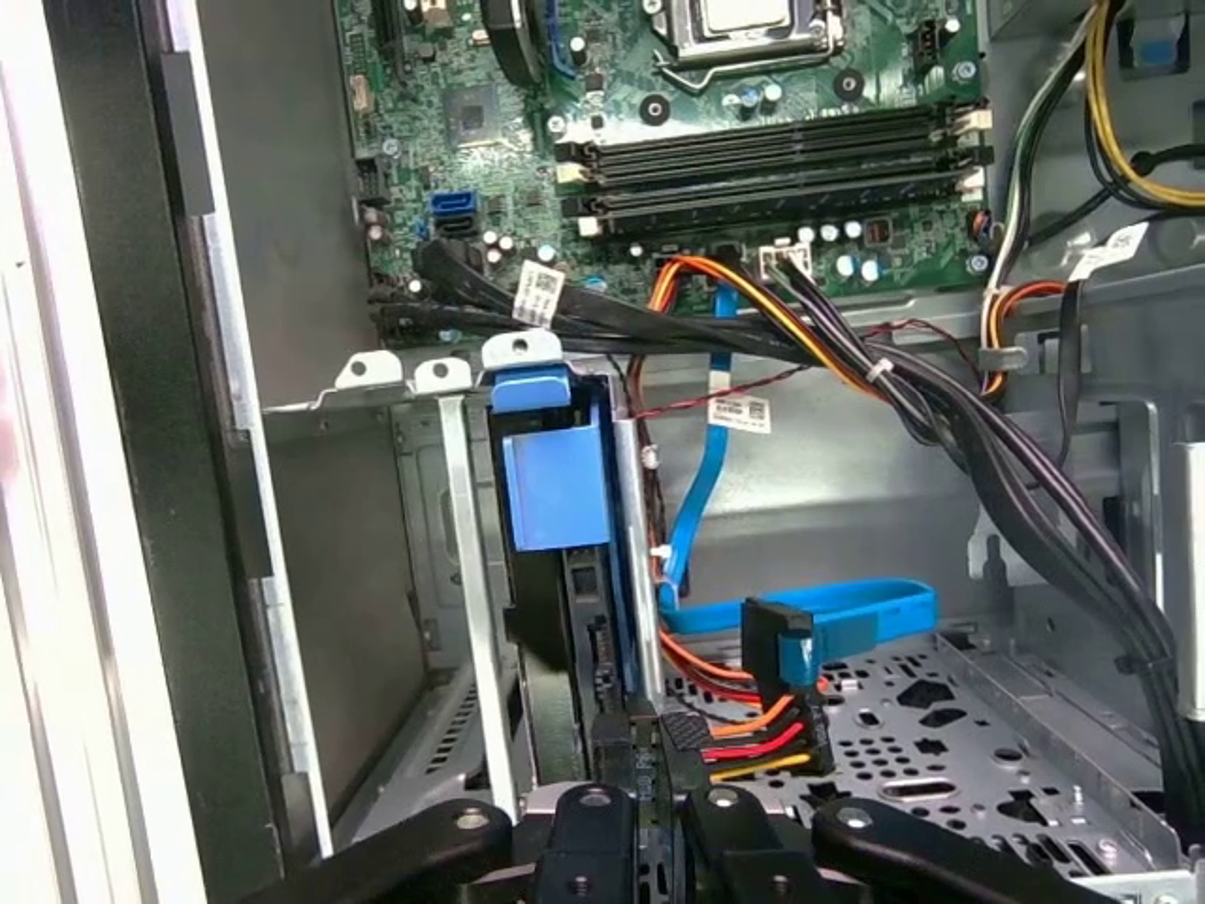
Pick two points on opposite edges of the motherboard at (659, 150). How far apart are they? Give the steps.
Actual size: about 24.3 cm
Edge pixels: (354, 150), (989, 150)
Size in pixels = 989 - 354 = 635 px
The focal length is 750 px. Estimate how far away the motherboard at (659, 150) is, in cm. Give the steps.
Distance from the camera = focal length * actual size / size in pixels = 750 * 24.3 / 635 = 28.7 cm
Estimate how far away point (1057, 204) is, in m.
0.296
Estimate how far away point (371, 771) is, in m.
0.232
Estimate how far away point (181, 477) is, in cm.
15.2
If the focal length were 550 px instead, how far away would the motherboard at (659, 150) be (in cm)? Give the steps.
Distance from the camera = focal length * actual size / size in pixels = 550 * 24.3 / 635 = 21.0 cm
